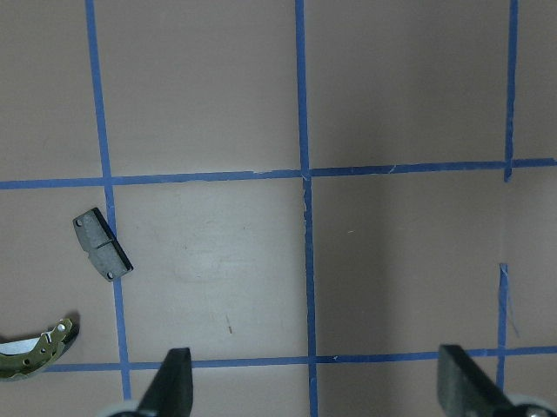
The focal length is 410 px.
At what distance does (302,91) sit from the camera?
466 millimetres

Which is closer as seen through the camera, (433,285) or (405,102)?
(405,102)

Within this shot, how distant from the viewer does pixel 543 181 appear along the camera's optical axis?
49.0cm

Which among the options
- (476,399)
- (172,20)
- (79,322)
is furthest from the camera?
(79,322)

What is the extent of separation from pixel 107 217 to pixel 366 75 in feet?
1.15

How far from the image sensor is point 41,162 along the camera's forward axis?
0.48m

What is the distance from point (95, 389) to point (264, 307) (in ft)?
0.84

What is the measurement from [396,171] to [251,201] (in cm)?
17.8

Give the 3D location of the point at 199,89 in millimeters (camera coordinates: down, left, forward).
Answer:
(-139, 99, 466)

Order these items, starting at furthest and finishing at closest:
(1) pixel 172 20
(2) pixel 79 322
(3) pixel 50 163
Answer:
(2) pixel 79 322, (3) pixel 50 163, (1) pixel 172 20

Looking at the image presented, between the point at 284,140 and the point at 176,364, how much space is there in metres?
0.38

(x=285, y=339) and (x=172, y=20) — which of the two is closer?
(x=172, y=20)

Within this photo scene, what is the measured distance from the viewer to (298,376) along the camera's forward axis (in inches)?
21.11

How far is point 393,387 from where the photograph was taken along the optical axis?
0.54m

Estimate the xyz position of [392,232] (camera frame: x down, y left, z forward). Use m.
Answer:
(0.028, -0.131, 0.502)

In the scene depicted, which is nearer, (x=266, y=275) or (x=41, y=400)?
(x=266, y=275)

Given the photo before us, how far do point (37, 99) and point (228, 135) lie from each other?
22.3 cm

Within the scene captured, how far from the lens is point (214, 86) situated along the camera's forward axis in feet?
1.53

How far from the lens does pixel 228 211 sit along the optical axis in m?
0.49

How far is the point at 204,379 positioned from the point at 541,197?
485 mm

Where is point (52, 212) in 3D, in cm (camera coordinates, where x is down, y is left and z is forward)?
(0.3, 28.3, 49.3)

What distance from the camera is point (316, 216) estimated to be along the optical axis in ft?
1.62

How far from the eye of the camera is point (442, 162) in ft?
1.59
